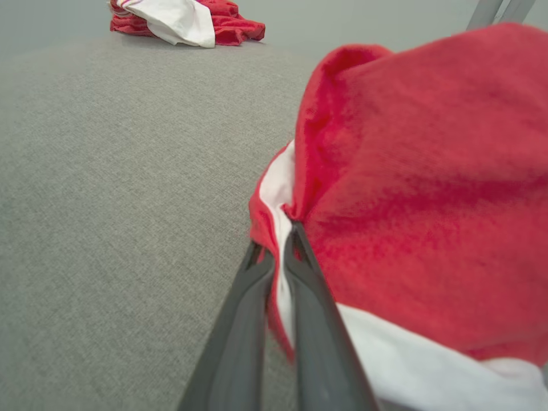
- how far away is pixel (100,61) from the camera in this shot
[inches] A rough figure will do. Leave out the unit.
= 13
- Pixel (37,145) — depth in inches? A rough figure will do. Leave out the unit.
= 9
- What's the length of the vector from pixel (37,145) to pixel (206,270) in inches? A rough figure will do. Leave out the unit.
= 7
- Estimate how far from the lens pixel (144,165) is. [inches] A rough figure will do. Leave out the unit.
= 8
- Can you tell me whether pixel (181,271) or pixel (292,43) is closer to the camera?
= pixel (181,271)
